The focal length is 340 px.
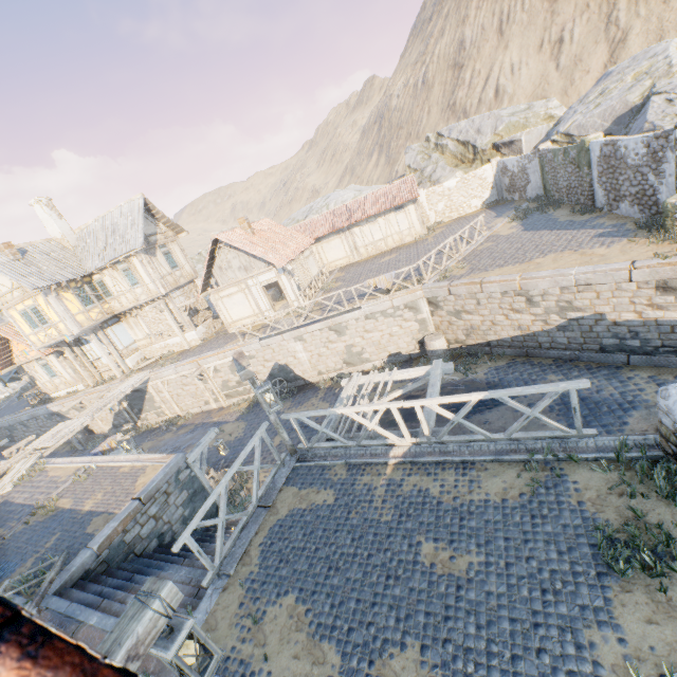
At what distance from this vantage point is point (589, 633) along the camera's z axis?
364 cm

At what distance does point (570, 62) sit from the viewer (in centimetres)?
3875

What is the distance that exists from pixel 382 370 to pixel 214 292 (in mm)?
12124

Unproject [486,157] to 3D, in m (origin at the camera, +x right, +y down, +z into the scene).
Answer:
(12.27, -15.08, 28.14)

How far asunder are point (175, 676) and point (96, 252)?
24.0 meters

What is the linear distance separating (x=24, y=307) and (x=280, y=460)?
22.1 m

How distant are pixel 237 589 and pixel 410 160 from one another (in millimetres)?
38089

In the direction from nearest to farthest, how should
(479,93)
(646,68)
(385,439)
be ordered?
(385,439)
(646,68)
(479,93)

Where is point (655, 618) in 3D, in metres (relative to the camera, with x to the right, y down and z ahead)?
(3.32, 2.93, 3.55)

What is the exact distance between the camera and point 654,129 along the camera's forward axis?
13.9m

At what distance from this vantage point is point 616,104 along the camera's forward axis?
1816cm

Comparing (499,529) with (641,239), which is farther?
(641,239)

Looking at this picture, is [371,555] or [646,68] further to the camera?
[646,68]

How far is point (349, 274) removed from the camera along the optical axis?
81.6 ft

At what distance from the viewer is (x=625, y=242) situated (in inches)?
461

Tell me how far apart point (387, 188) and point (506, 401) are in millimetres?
25788

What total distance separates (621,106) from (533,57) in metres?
35.7

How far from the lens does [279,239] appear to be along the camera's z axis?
2291 cm

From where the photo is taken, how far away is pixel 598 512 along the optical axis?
464 centimetres

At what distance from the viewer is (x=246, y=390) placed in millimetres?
20219

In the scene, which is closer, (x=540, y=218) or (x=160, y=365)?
(x=540, y=218)

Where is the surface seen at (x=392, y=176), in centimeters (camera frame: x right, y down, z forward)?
(946, -2818, 5875)

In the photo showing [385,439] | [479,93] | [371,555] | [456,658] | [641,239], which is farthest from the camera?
[479,93]
